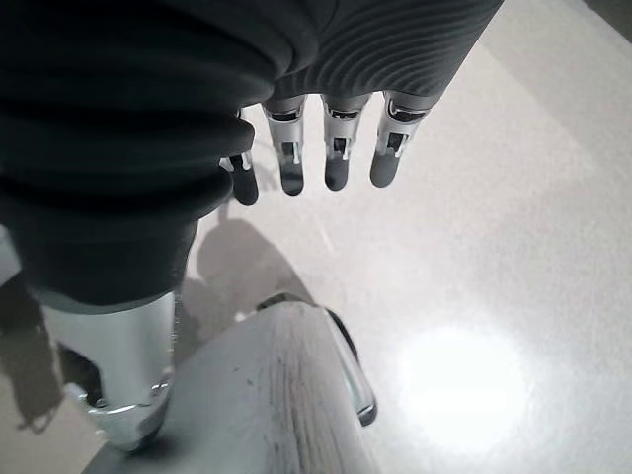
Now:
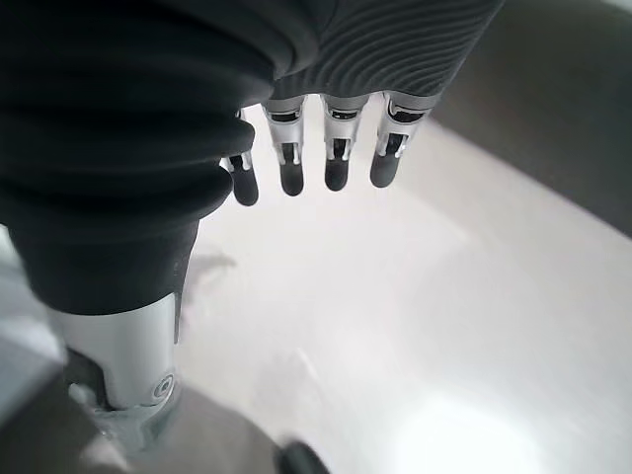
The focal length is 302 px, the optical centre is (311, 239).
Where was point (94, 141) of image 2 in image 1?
on the gripper
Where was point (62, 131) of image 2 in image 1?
on the gripper
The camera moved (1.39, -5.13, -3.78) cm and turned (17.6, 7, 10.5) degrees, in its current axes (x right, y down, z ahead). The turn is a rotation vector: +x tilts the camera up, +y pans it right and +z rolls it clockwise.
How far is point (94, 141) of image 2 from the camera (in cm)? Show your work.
Same point in image 1: it moves with the camera, so can't triangulate
Estimated depth ≈ 3.7 cm
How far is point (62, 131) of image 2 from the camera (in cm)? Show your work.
Same point in image 1: it moves with the camera, so can't triangulate
Estimated depth ≈ 3.6 cm
